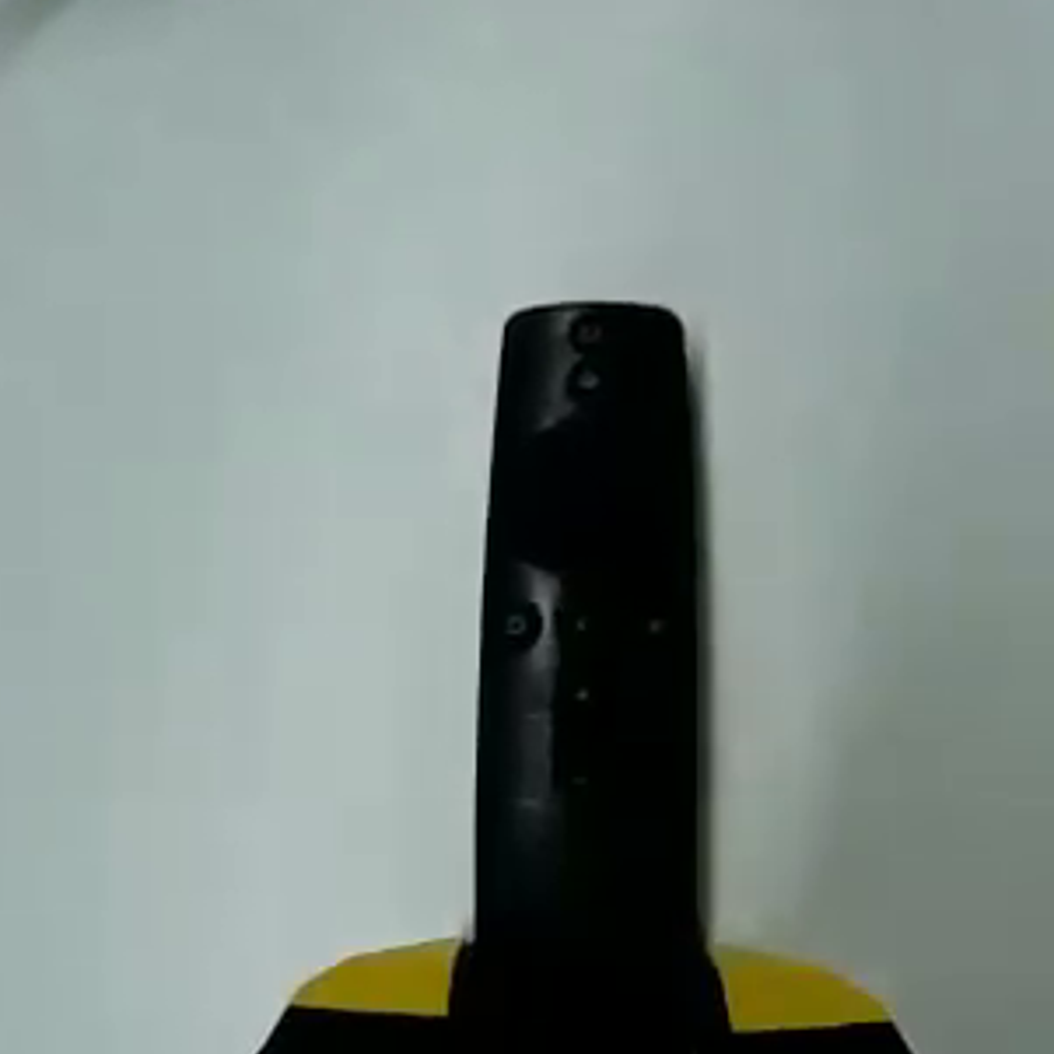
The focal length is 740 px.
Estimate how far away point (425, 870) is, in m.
0.13
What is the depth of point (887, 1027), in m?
0.07
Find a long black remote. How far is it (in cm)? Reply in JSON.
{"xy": [586, 954], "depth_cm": 10.4}
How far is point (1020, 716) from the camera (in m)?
0.13
